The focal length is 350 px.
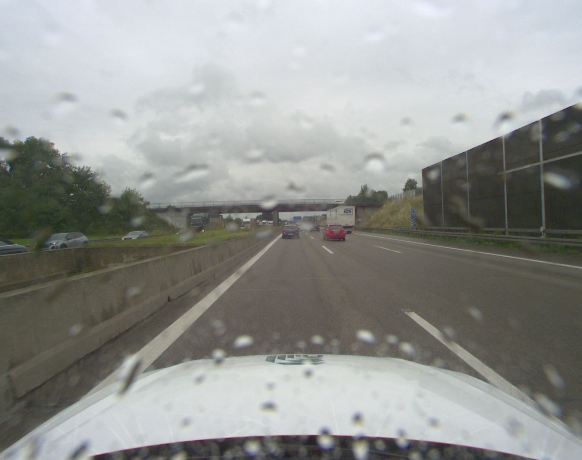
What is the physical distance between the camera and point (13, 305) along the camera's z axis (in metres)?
3.13

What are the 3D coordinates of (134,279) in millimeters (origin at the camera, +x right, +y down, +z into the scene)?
(-2417, 758, 5481)

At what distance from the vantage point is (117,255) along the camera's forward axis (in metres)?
10.6

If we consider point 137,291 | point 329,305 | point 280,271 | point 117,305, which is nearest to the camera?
point 117,305

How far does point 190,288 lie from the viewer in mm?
7792

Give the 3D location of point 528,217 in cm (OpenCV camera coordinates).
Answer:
(1428, -75, 2124)

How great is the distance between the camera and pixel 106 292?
4619mm

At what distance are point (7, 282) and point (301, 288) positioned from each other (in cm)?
655

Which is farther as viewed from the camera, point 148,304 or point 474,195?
point 474,195

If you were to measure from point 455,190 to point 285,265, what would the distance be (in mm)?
23050

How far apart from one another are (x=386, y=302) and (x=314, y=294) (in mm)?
1595

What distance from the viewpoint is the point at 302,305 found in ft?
22.2

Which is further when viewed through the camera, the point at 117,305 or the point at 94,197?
the point at 94,197

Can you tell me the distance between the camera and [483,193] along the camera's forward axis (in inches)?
1029

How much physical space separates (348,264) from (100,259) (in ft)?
27.7

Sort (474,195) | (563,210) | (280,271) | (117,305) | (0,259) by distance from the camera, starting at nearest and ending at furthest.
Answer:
(117,305), (0,259), (280,271), (563,210), (474,195)

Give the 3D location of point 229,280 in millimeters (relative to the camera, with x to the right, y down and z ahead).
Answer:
(-1739, 1385, 9999)

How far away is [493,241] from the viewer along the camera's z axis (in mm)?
23445

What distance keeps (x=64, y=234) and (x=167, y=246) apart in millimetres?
66702

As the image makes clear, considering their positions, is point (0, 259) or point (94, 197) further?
point (94, 197)

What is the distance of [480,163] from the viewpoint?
86.8ft

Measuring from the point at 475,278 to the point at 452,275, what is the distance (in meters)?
0.76

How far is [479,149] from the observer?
86.7ft
